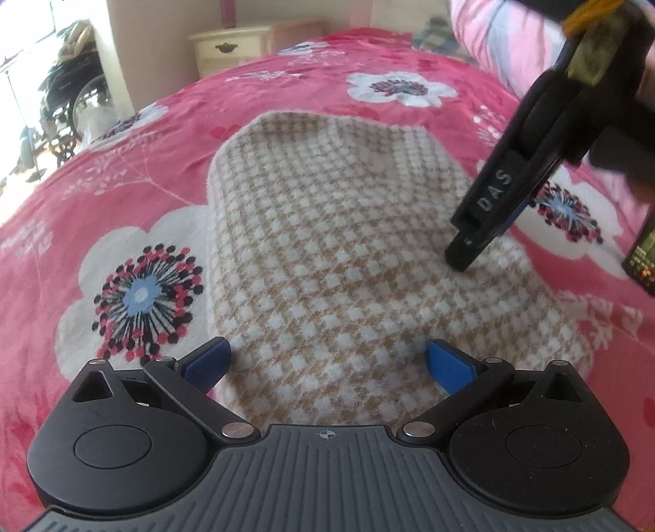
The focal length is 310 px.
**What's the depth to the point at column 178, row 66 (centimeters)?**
119.5 cm

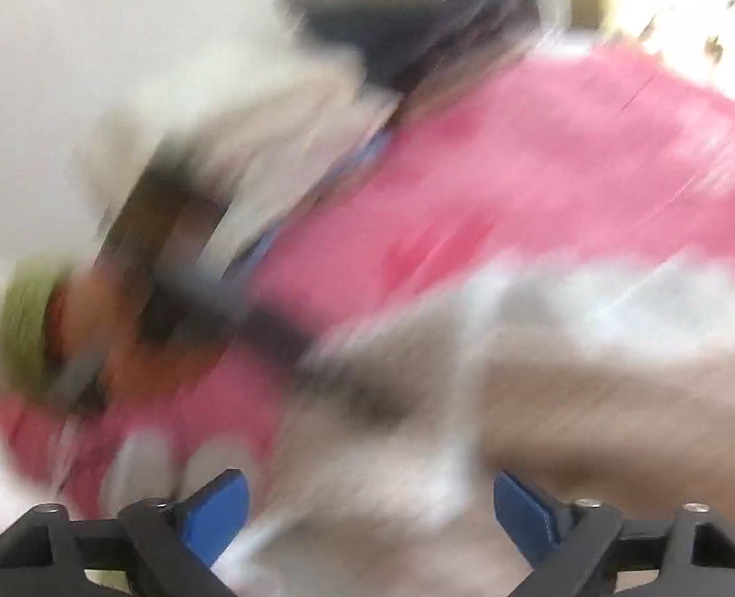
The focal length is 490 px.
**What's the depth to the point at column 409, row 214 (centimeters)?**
44.5 cm

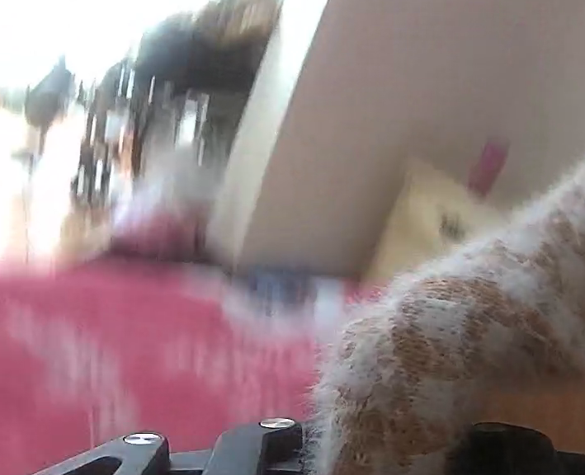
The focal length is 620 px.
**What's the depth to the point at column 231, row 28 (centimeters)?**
194.5 cm

